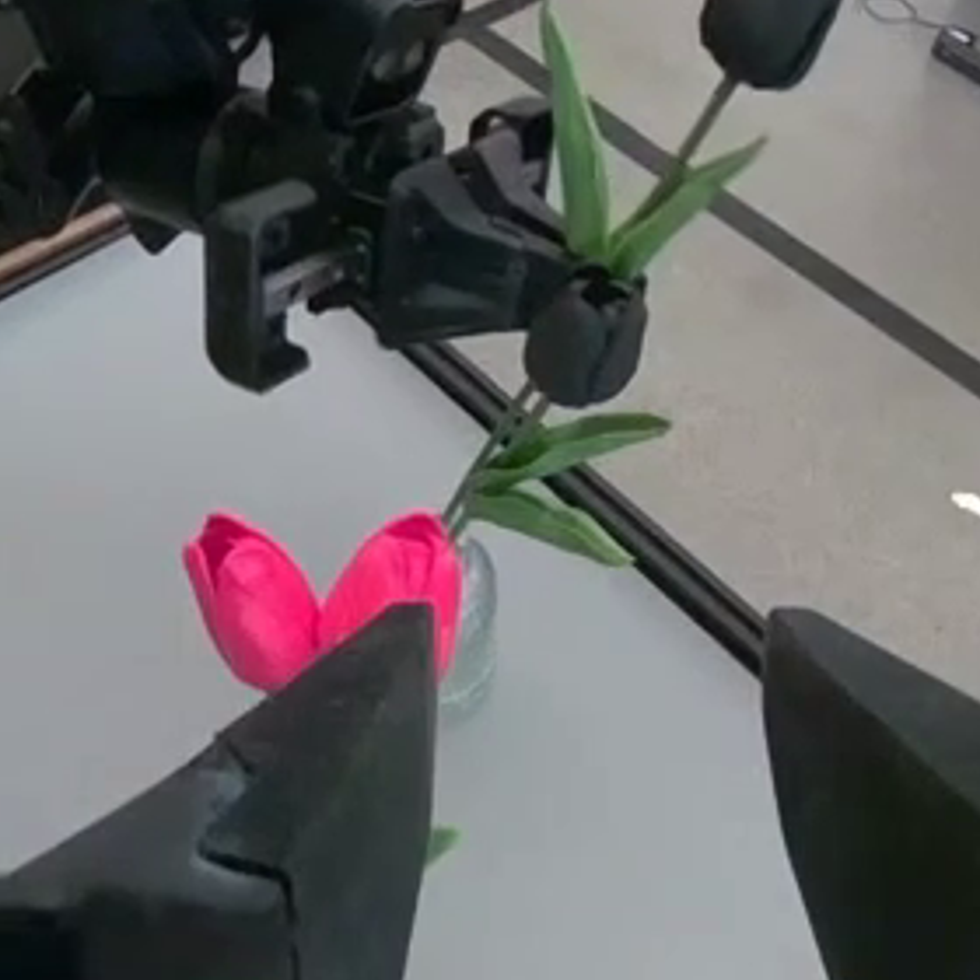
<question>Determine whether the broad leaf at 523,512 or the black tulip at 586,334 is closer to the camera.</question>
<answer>Of the broad leaf at 523,512 and the black tulip at 586,334, the one in front from the camera's view is the black tulip.</answer>
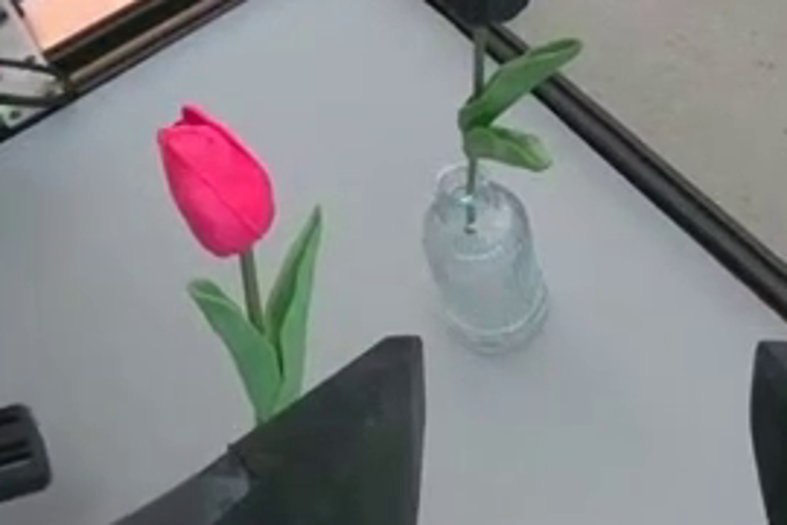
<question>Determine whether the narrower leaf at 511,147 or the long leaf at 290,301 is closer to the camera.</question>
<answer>Of the narrower leaf at 511,147 and the long leaf at 290,301, the one in front from the camera's view is the long leaf.</answer>
